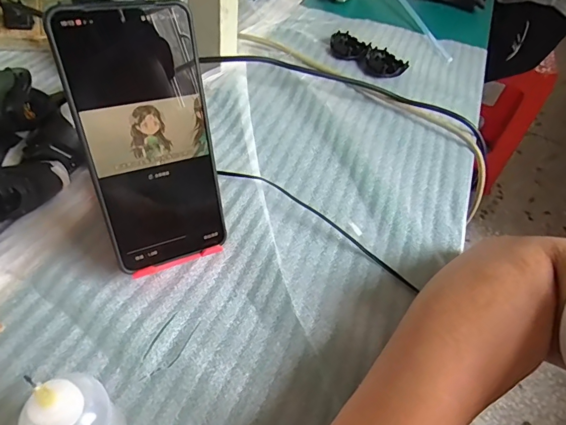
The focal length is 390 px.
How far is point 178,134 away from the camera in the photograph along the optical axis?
25.3cm

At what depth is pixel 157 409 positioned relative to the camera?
243mm

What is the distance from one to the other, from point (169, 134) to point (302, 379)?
18.3 cm

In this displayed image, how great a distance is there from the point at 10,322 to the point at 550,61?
63.73 inches

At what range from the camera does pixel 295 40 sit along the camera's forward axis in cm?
55.7

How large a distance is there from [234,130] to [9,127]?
0.20m

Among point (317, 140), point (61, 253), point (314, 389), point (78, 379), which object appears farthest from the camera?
point (317, 140)

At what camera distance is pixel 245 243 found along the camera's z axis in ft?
1.05

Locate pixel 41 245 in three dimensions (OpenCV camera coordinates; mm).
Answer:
(-183, 25, 298)

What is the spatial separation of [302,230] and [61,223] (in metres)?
0.20

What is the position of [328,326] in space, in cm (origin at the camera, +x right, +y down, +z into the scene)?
(3.3, 8.3, 28.7)

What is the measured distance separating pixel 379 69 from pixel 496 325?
390 millimetres

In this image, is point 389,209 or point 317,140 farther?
point 317,140

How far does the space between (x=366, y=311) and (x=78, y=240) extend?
22.9 centimetres

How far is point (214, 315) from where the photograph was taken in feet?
0.93

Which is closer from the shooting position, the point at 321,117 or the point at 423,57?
the point at 321,117

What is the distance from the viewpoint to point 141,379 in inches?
9.88

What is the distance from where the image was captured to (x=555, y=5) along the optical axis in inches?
45.97

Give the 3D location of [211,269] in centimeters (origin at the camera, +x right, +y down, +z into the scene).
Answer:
(-5.6, 4.5, 31.0)

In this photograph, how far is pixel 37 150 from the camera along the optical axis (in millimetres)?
328

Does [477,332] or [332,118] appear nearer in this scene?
[477,332]

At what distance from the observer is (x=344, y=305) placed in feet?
1.00

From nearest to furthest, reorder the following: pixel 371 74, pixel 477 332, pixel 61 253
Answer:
pixel 477 332 → pixel 61 253 → pixel 371 74
